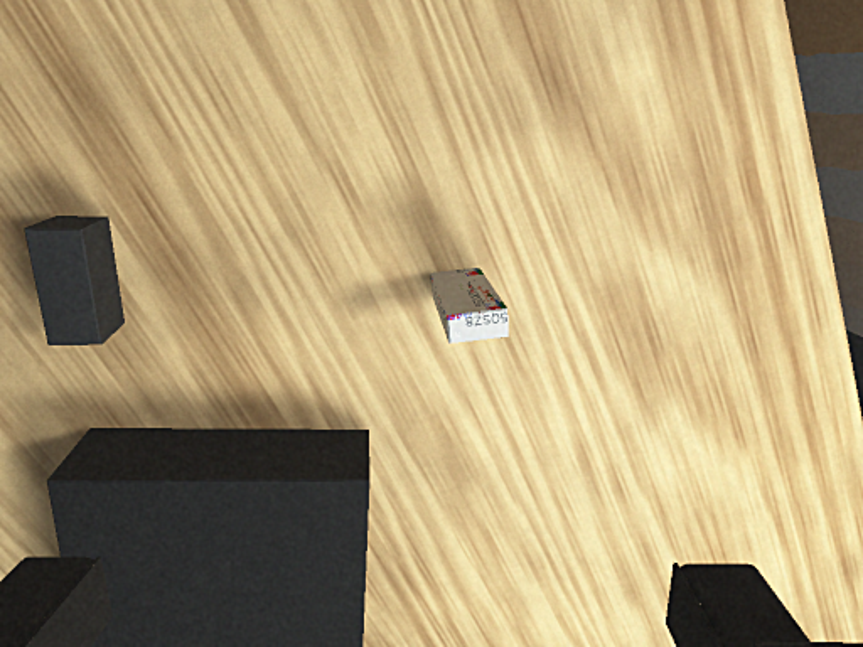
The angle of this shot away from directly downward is 22 deg.
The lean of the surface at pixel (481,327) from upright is 90 deg.
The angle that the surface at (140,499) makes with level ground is 0 deg.
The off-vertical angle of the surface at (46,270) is 90 deg.
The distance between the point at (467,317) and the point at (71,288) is 18.1 centimetres.
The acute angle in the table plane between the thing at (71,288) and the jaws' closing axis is 87 deg.
